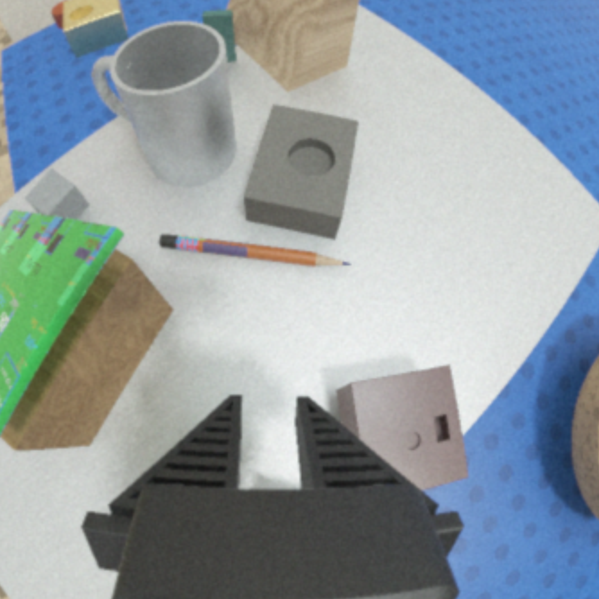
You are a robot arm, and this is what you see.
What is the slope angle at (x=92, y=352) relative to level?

around 90 deg

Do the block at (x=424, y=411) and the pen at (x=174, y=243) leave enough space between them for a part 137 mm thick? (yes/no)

no

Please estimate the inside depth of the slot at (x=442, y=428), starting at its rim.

around 10 mm

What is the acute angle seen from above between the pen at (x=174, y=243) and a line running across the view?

around 7 deg

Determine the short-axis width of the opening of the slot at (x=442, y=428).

around 8 mm

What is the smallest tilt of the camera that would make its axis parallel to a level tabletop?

around 73 deg

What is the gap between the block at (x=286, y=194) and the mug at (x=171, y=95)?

around 22 mm

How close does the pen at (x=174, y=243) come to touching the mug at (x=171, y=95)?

around 40 mm

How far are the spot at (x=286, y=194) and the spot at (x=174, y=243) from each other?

around 78 mm

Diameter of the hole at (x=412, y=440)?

around 9 mm

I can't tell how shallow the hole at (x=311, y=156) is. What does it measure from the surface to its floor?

around 10 mm

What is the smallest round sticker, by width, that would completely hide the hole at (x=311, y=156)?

around 30 mm

